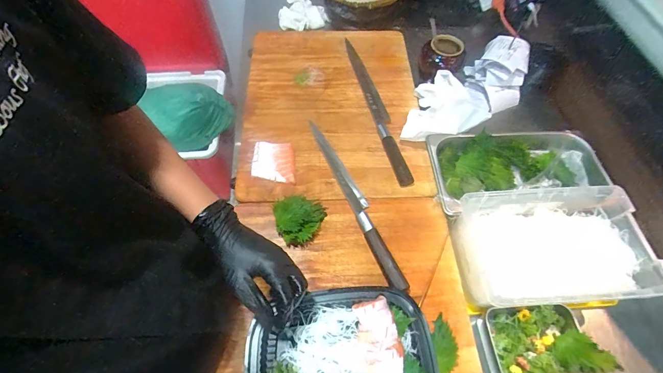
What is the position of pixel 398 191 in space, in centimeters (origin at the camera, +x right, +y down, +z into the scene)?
(12.4, 1.0, 58.9)

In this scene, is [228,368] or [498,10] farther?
[498,10]

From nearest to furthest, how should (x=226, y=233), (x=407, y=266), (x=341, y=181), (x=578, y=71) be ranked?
1. (x=226, y=233)
2. (x=407, y=266)
3. (x=341, y=181)
4. (x=578, y=71)

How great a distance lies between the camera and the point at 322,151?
25.06 inches

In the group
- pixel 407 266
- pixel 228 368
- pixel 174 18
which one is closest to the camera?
pixel 228 368

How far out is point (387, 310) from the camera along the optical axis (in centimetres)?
45.6

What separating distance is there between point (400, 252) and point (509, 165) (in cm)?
31.1

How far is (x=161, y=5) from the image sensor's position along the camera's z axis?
1185 mm

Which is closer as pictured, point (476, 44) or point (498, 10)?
point (498, 10)

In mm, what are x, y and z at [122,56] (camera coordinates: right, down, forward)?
(-218, -135, 332)

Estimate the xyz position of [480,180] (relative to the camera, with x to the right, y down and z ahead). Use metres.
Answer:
(0.292, -0.012, 0.625)

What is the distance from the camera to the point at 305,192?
0.588m

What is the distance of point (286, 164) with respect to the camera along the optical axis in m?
0.609

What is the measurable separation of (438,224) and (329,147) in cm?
25.5

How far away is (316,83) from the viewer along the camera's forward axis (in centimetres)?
73.6

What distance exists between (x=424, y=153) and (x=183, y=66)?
3.897 ft

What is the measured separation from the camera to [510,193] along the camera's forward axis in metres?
0.493

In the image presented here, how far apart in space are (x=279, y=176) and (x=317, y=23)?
1.703 ft

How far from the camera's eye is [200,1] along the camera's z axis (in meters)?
1.159

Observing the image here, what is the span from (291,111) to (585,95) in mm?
682

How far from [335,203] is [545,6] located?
0.816m

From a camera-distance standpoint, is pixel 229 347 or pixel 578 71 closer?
pixel 229 347

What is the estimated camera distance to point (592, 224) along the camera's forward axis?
51.5 centimetres
